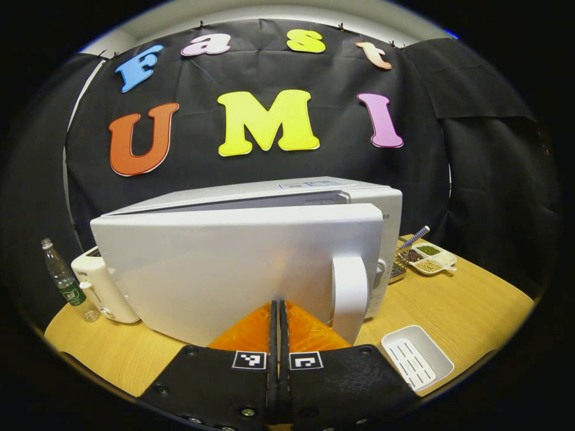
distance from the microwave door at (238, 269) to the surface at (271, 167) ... 53.7 cm.
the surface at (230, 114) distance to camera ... 55.4 cm.
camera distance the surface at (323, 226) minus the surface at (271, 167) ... -49.9 cm.
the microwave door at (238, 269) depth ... 13.1 cm.
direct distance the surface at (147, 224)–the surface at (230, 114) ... 59.5 cm.
